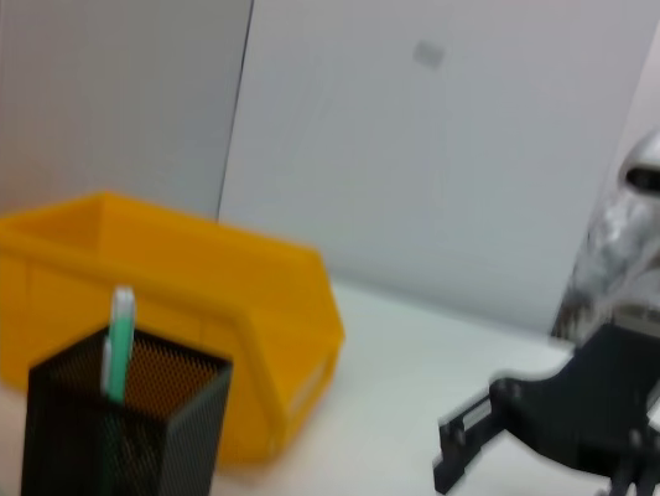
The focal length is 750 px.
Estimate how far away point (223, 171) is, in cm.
88.1
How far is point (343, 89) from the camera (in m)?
0.818
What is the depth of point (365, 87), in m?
0.809
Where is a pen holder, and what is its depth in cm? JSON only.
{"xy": [117, 476], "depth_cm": 33.5}
